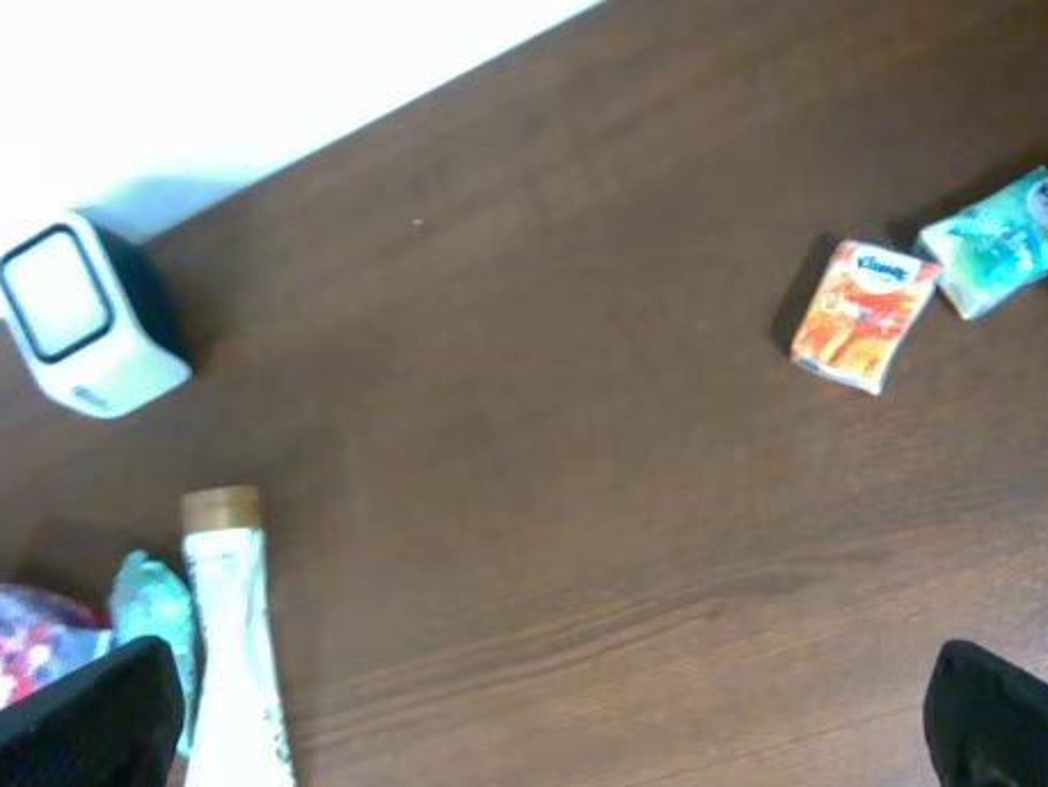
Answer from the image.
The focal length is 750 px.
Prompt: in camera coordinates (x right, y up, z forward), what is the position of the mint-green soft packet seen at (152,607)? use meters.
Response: [-0.250, -0.126, 0.469]

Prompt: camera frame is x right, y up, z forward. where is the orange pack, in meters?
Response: [0.179, 0.063, 0.402]

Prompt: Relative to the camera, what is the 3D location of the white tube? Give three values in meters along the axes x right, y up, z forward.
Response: [-0.184, -0.221, 0.444]

